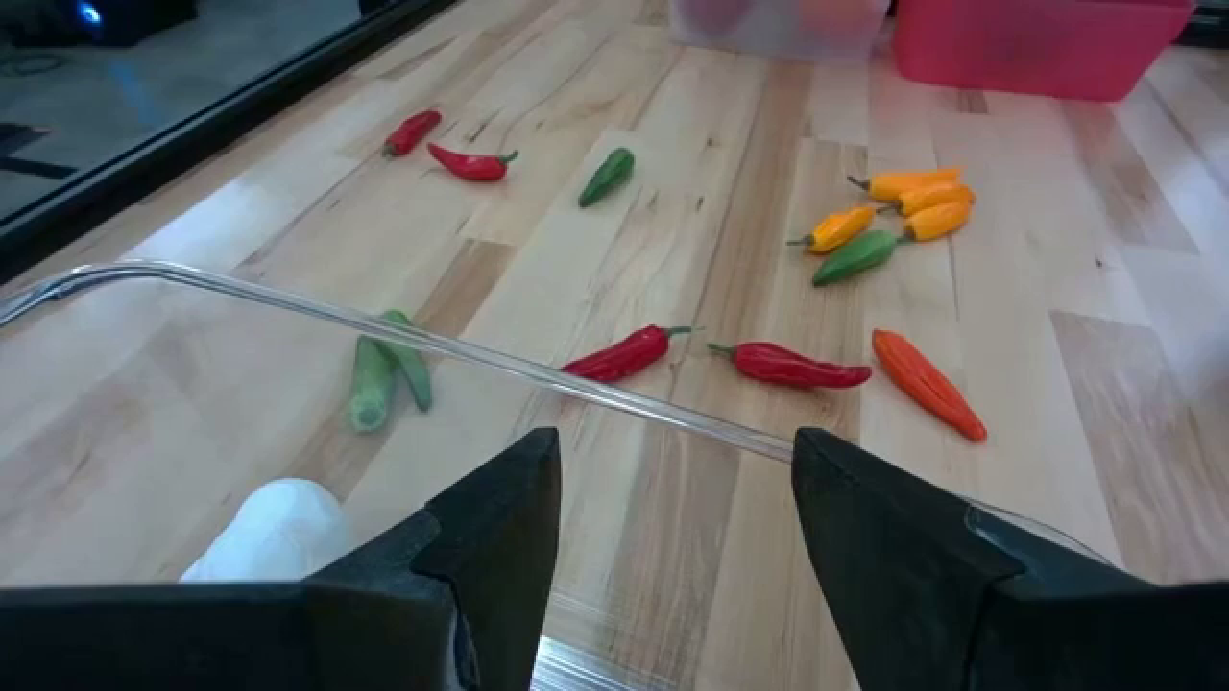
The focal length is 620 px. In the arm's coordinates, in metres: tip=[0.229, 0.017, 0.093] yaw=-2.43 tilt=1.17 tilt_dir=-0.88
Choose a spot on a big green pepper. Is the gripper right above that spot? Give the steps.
Big green pepper: at (865, 252)
Where the gripper would land: (641, 677)
Gap right in the image ≈ 0.115 m
Gap up in the image ≈ 0.195 m
Image right, in the arm's axes = (cos(yaw), sin(yaw)) = (cos(-2.43), sin(-2.43)) = (-0.757, -0.653)
Image up, in the arm's axes = (-sin(yaw), cos(yaw)) = (0.653, -0.757)
Move = gap right × image right + gap up × image up = 0.115 × (-0.757, -0.653) + 0.195 × (0.653, -0.757) = (0.040, -0.223) m
Goal = tip + move = (0.229, 0.017) + (0.040, -0.223) = (0.269, -0.206) m
Length of the move = √(0.040² + (-0.223)²) = 0.227 m
Lined up (within 0.02 m)? 0.227 ≥ 0.02, so no
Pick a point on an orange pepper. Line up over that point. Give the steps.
Orange pepper: at (842, 223)
Where the gripper would land: (641, 677)
Gap right in the image ≈ 0.109 m
Gap up in the image ≈ 0.218 m
Image right, in the arm's axes = (cos(yaw), sin(yaw)) = (cos(-2.43), sin(-2.43)) = (-0.757, -0.653)
Image up, in the arm's axes = (-sin(yaw), cos(yaw)) = (0.653, -0.757)
Move = gap right × image right + gap up × image up = 0.109 × (-0.757, -0.653) + 0.218 × (0.653, -0.757) = (0.060, -0.236) m
Goal = tip + move = (0.229, 0.017) + (0.060, -0.236) = (0.289, -0.219) m
Length of the move = √(0.060² + (-0.236)²) = 0.244 m
Already lined up (within 0.02 m)? 0.244 ≥ 0.02, so no
